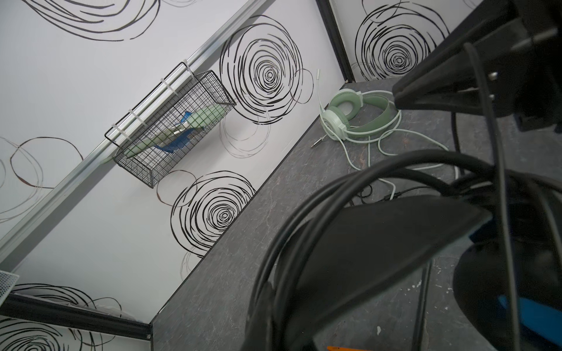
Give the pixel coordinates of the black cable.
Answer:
[426,154]

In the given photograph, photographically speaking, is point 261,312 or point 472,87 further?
point 472,87

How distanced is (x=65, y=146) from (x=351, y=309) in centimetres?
68.3

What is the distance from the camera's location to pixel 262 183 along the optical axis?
0.79 meters

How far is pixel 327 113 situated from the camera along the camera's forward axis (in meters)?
0.60

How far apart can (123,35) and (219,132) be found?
1.029 ft

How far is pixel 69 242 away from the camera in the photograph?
1.729 feet

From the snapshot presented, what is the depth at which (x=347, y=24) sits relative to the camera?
0.72 meters

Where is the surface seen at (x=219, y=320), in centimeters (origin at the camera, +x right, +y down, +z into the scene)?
(-15.1, 34.0, 50.2)

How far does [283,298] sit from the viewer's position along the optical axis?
6.4 cm

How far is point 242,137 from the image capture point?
2.319ft

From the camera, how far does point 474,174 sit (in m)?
0.09

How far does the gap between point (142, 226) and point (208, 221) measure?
0.20 metres

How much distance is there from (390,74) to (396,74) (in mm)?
24

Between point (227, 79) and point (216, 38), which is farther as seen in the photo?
point (227, 79)

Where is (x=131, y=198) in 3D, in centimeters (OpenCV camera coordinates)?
(-43.4, 5.4, 57.7)

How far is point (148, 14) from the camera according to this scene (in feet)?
1.58

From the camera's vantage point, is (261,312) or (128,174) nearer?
(261,312)
